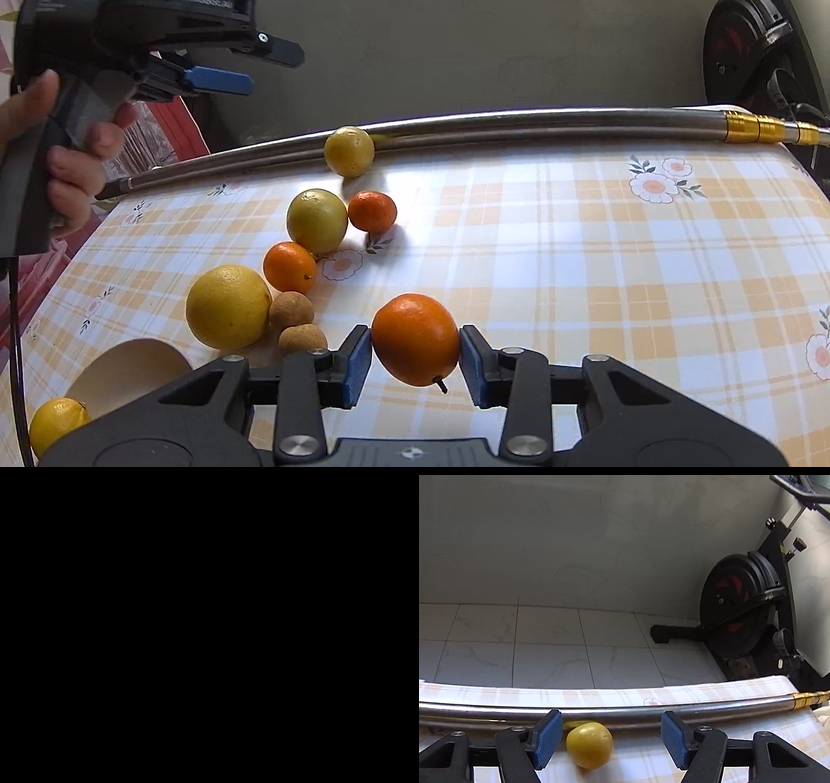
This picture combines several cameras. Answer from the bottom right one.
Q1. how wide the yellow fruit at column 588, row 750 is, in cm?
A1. 4.7 cm

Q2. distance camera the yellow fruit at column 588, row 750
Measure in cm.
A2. 24.8 cm

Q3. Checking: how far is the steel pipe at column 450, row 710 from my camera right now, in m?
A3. 0.247 m

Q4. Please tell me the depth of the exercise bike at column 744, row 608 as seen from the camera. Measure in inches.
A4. 39.9 in

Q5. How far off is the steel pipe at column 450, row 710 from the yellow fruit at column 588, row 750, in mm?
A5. 149 mm

